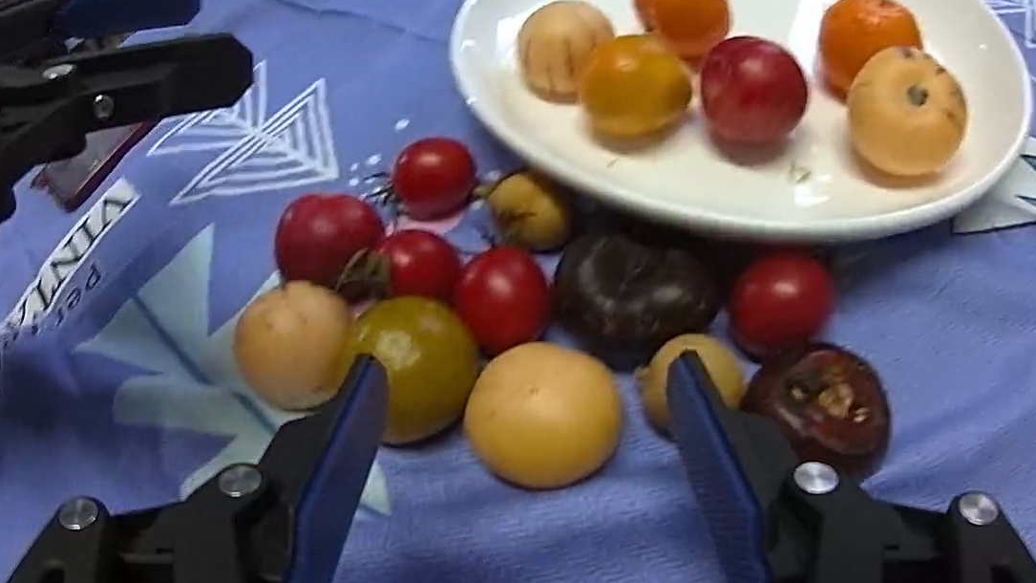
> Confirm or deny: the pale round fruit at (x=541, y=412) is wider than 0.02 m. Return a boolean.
true
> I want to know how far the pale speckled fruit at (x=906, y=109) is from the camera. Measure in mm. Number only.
166
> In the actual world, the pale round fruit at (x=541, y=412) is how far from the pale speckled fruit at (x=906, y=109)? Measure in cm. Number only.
15.2
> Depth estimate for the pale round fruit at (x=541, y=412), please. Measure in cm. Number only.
13.9
